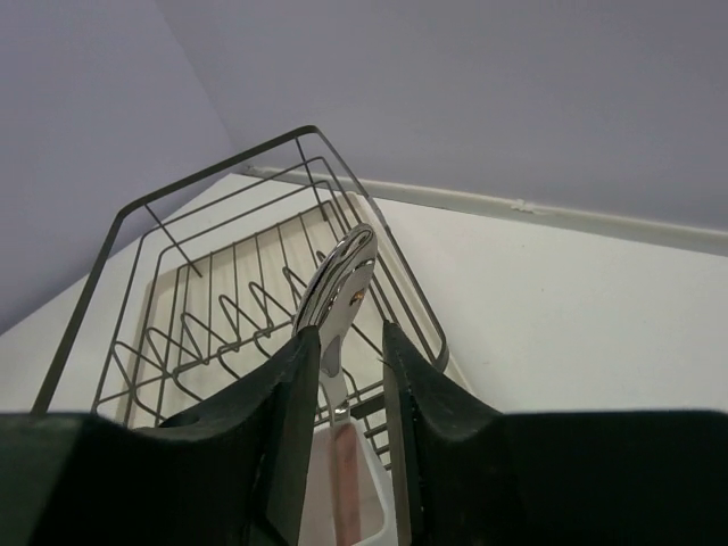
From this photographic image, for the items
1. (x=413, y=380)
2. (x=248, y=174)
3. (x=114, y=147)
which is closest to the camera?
(x=413, y=380)

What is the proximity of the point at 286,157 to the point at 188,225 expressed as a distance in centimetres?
21.2

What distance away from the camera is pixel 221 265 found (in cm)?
55.8

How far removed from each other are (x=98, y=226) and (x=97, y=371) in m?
0.36

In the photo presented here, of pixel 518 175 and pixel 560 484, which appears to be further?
pixel 518 175

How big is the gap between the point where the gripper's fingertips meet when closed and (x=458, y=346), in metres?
0.26

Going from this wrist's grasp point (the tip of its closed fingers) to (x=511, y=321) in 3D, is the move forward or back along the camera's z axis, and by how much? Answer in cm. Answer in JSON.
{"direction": "forward", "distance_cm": 24.1}

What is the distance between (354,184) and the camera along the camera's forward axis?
0.71 m

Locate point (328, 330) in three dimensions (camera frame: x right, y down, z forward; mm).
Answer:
(-13, 18, 151)

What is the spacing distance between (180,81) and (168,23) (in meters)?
0.09

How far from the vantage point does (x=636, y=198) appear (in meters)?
0.44

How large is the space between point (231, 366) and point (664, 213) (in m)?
0.44

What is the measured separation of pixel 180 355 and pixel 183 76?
0.59 m

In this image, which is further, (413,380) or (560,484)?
(413,380)

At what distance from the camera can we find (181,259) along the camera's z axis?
68.4 cm

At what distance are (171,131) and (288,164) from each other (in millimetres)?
227

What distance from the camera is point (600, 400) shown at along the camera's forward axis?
312 mm

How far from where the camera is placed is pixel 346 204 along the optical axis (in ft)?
1.86

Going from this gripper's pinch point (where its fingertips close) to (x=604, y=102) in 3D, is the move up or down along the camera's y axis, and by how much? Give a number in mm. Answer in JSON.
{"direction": "up", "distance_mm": 174}

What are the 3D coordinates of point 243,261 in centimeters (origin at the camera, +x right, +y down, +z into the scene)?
(-15.0, -1.9, 55.1)

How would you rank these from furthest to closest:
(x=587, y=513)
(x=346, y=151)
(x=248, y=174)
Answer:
1. (x=248, y=174)
2. (x=346, y=151)
3. (x=587, y=513)

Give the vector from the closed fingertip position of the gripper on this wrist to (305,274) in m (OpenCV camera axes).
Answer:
(-0.061, -0.021, 0.341)

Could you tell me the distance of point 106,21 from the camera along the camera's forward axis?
0.72m

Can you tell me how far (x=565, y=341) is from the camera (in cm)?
35.8

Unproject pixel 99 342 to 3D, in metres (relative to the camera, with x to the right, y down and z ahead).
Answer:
(-0.346, 0.087, 0.578)

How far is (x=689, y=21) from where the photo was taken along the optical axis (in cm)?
32.1

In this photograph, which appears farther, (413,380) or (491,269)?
(491,269)
